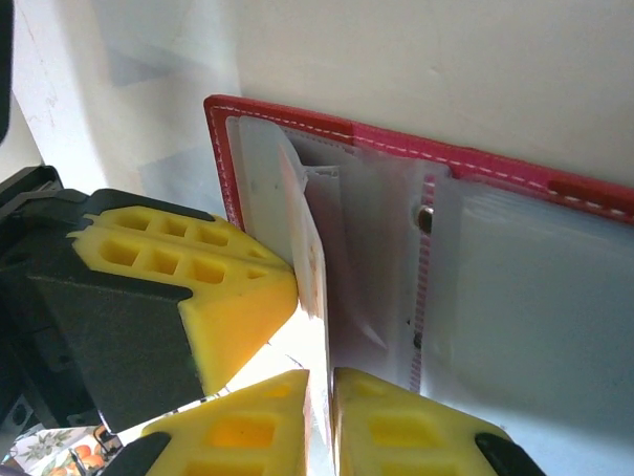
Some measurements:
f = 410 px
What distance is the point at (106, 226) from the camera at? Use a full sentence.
The point at (106, 226) lies at roughly 0.120 meters from the camera.
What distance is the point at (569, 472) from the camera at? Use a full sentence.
The point at (569, 472) lies at roughly 0.081 meters from the camera.
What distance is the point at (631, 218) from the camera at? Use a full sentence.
The point at (631, 218) lies at roughly 0.057 meters from the camera.
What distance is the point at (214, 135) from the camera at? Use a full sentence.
The point at (214, 135) lies at roughly 0.130 meters from the camera.
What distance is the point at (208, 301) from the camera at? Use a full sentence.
The point at (208, 301) lies at roughly 0.106 meters from the camera.
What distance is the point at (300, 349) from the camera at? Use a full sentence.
The point at (300, 349) lies at roughly 0.154 meters from the camera.
